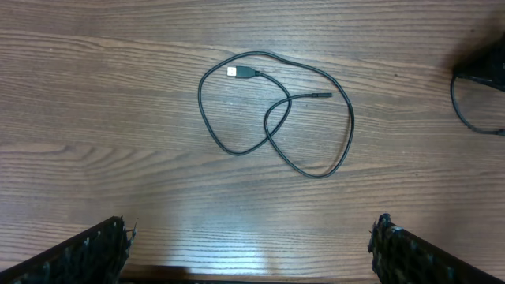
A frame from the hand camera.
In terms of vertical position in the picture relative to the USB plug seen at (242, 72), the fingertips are further down.
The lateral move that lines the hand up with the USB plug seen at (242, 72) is 1.6 cm to the left.
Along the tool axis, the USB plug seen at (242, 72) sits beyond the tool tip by 31.5 cm.
